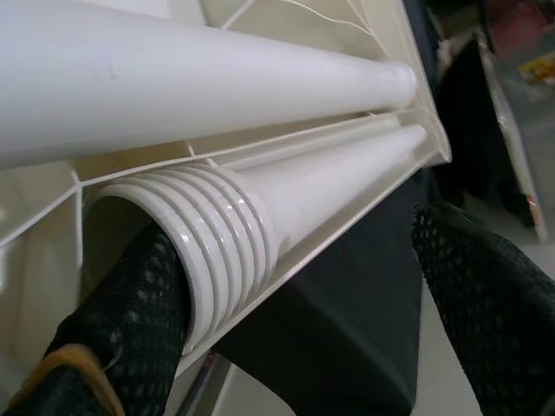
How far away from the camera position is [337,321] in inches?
8.14

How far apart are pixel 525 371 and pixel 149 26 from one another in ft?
0.35

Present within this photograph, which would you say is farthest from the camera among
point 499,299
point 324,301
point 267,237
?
point 324,301

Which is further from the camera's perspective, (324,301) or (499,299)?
(324,301)

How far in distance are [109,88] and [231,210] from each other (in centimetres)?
3.8

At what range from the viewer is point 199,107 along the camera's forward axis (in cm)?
10.0

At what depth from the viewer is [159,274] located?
2.63 inches

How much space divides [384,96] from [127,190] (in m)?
0.22

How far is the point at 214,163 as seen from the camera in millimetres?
120

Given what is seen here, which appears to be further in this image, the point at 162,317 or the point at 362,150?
the point at 362,150

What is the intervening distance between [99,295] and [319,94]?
5.30 inches

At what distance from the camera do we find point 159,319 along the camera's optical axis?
0.214 feet

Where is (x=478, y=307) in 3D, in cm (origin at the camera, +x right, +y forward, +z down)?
(4.1, 7.0, 2.1)

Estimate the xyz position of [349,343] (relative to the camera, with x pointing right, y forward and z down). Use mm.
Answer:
(45, 216, 87)

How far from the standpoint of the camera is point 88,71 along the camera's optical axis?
7.2 cm

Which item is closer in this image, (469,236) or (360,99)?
(469,236)

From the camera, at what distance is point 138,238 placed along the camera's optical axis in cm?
7.1

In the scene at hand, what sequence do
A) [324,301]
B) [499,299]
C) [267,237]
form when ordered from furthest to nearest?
1. [324,301]
2. [267,237]
3. [499,299]

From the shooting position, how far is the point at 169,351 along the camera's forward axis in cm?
6.7

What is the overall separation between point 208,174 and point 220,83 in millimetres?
32

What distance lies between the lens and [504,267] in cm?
6.7

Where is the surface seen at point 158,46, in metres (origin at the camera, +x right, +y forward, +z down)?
(-0.029, 0.087, -0.039)
